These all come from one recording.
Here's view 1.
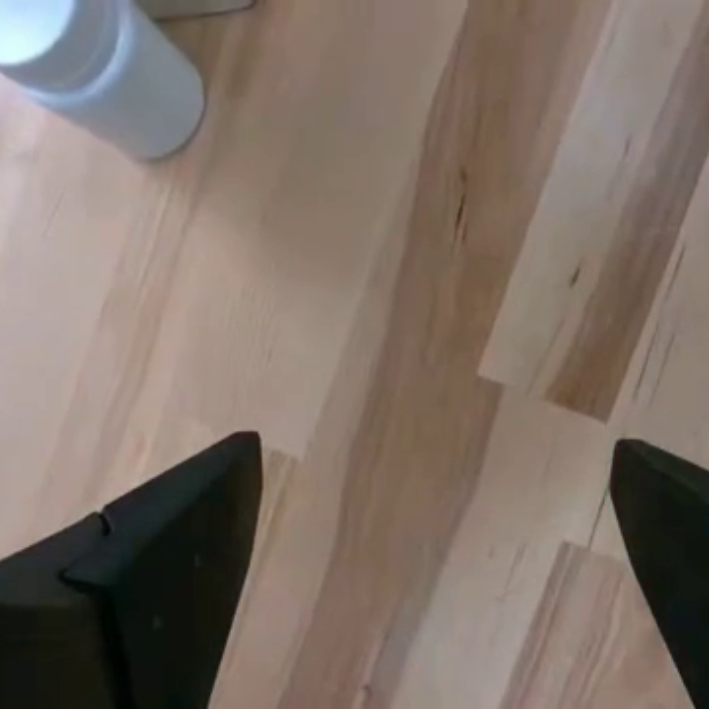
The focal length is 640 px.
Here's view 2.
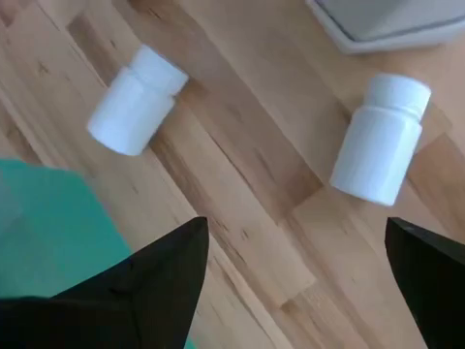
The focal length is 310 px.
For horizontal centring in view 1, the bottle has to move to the right.
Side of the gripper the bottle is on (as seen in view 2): right
